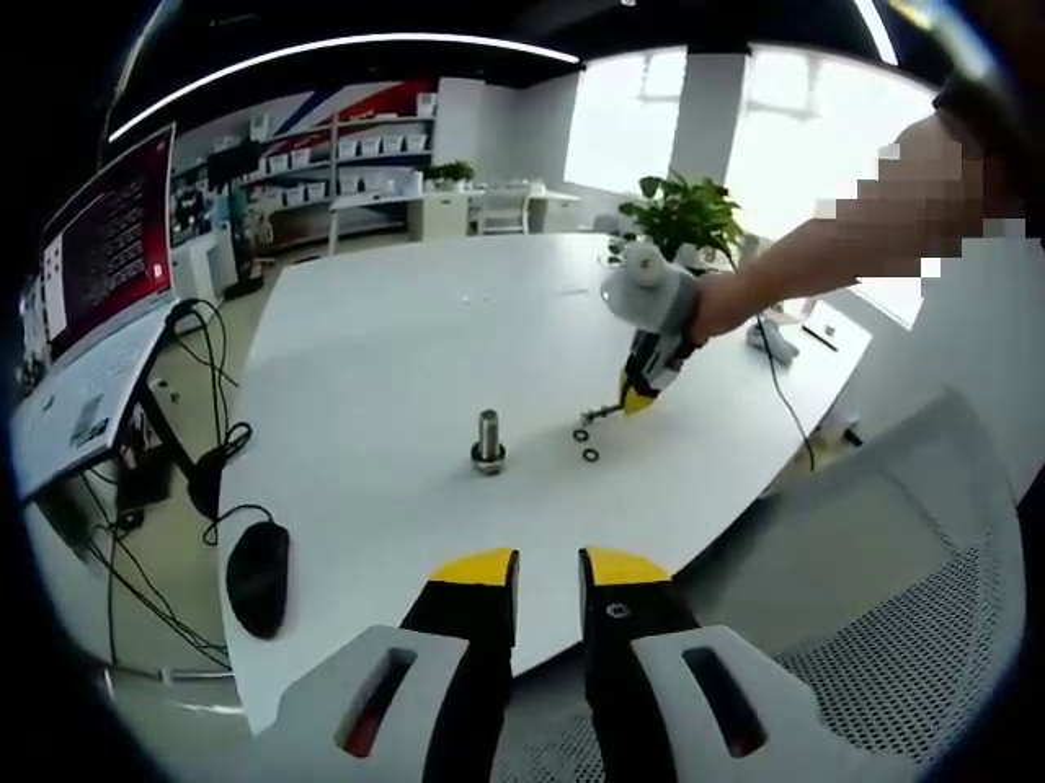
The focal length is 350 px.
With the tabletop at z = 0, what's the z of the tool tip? 167 millimeters.
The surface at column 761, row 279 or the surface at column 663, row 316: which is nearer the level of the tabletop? The surface at column 663, row 316.
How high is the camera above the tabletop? 284 millimeters.
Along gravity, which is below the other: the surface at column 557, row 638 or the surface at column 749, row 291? The surface at column 557, row 638.
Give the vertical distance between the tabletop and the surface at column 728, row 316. 188 millimeters.
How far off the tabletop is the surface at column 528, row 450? 0 millimeters.
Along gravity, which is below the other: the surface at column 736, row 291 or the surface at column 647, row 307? The surface at column 647, row 307.
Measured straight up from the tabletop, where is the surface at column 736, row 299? 205 millimeters.
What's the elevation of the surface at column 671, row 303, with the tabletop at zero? 188 millimeters.
